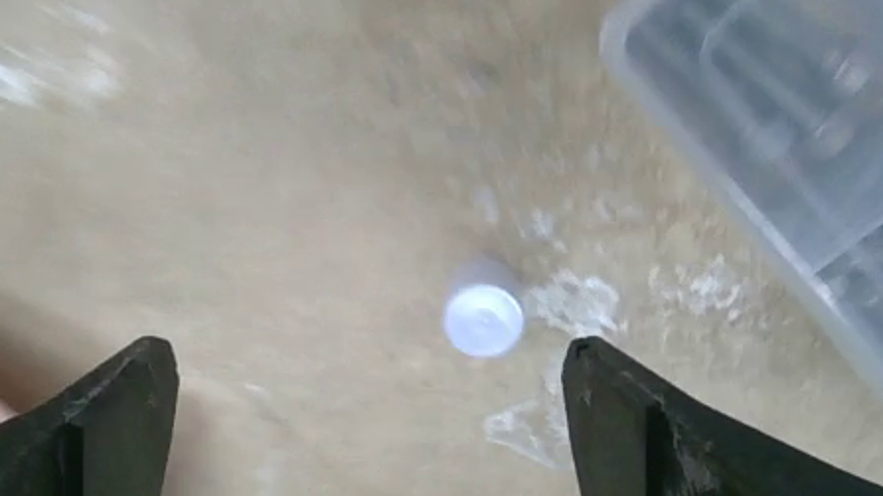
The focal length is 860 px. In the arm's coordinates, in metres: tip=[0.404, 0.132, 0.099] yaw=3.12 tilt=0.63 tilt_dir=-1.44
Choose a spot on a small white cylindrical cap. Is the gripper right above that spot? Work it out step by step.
Small white cylindrical cap: pixel (482, 307)
Where the gripper would land: (405, 302)
Error right in the image: about 0.021 m
Error up in the image: about 0.004 m
Image right, in the arm's axes = (cos(yaw), sin(yaw)) = (cos(3.12), sin(3.12)) = (-1.000, 0.022)
Image up, in the arm's axes = (-sin(yaw), cos(yaw)) = (-0.022, -1.000)
Move = error right * image right + error up * image up = 0.021 * (-1.000, 0.022) + 0.004 * (-0.022, -1.000) = (-0.021, -0.004) m
Target = tip + move = (0.404, 0.132) + (-0.021, -0.004) = (0.383, 0.128) m
Distance to move = sqrt((-0.021)^2 + (-0.004)^2) = 0.021 m
Lined up (within 0.02 m)? 0.021 >= 0.02, so no
